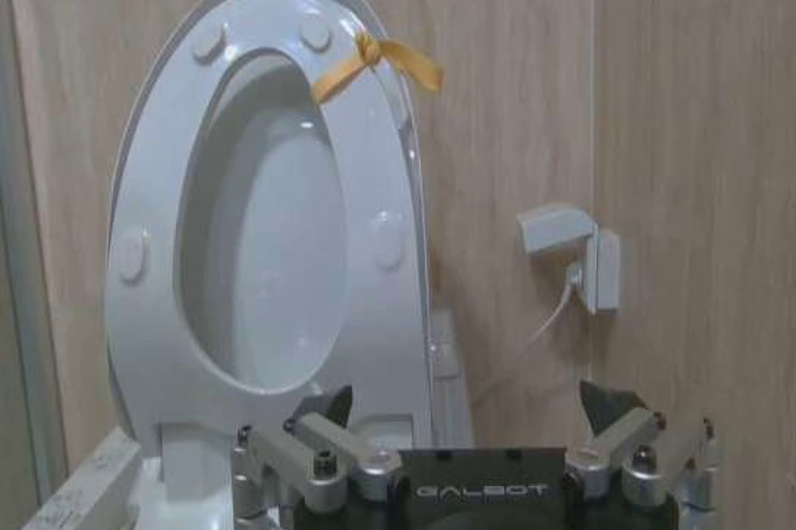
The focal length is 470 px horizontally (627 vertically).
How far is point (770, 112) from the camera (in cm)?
40.0
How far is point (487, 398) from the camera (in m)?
0.93
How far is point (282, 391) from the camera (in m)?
0.56
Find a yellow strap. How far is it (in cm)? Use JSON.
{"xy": [405, 59], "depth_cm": 55.1}
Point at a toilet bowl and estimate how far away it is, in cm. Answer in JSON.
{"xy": [267, 286], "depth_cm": 61.6}
